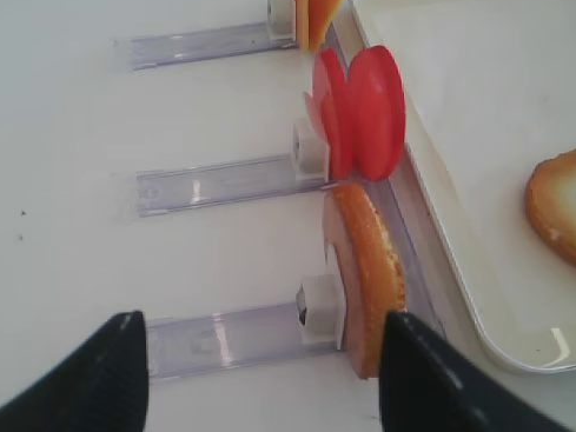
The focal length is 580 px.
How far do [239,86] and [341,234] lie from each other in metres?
0.236

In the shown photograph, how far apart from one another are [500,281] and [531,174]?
80 millimetres

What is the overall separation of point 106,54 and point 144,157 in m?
0.129

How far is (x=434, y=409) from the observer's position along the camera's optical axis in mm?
93

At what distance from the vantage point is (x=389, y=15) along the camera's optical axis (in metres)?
0.500

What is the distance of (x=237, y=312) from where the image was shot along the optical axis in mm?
356

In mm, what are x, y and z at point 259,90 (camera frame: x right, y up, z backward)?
(-23, 103, -468)

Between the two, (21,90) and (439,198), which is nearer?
(439,198)

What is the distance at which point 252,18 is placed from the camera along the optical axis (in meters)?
0.521

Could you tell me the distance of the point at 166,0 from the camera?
539 millimetres

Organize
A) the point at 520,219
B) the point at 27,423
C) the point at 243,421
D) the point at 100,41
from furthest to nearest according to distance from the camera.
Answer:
the point at 100,41
the point at 520,219
the point at 243,421
the point at 27,423

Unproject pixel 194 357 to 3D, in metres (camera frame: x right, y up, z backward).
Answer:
(-0.055, -0.083, -0.340)

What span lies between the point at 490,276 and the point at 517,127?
126 millimetres

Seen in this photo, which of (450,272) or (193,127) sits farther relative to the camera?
(193,127)

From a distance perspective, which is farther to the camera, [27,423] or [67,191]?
[67,191]

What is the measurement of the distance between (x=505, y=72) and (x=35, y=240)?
0.369 meters

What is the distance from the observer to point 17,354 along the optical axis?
1.145 feet

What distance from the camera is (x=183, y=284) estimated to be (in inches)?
14.51

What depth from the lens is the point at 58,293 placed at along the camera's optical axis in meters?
0.369

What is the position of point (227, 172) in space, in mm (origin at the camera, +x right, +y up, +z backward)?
(-44, 32, -418)

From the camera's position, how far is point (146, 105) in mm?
464

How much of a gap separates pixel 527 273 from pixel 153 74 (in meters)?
0.325

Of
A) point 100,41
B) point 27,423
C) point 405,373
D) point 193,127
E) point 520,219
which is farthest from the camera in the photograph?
point 100,41
